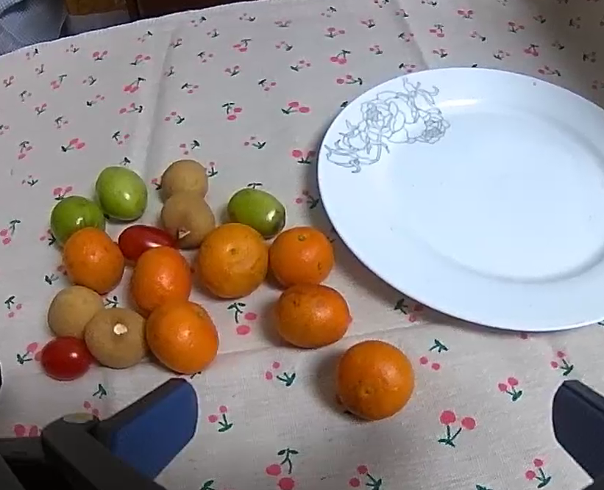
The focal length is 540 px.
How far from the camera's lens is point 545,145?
1.015 feet

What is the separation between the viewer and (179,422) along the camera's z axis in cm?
12.1

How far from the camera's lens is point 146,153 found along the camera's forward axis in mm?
332

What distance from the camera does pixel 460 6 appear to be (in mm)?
422

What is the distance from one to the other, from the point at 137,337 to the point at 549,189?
9.09 inches

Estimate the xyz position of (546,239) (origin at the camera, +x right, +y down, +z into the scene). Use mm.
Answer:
(126, -3, 264)

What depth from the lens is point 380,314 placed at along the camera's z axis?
9.81 inches

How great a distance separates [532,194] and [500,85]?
0.313 feet

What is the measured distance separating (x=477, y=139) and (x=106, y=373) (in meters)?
0.245

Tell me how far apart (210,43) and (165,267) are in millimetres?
230

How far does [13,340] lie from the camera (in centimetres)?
25.4

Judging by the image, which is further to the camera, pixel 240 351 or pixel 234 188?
pixel 234 188

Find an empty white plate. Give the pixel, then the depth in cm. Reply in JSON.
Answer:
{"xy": [496, 196], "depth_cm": 28.7}

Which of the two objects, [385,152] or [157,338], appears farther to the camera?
[385,152]

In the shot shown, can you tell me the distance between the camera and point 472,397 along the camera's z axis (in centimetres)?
21.5

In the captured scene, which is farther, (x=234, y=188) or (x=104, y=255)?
(x=234, y=188)

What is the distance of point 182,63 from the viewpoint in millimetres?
389

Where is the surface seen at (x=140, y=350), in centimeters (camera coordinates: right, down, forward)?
(-7.2, 4.6, 23.2)
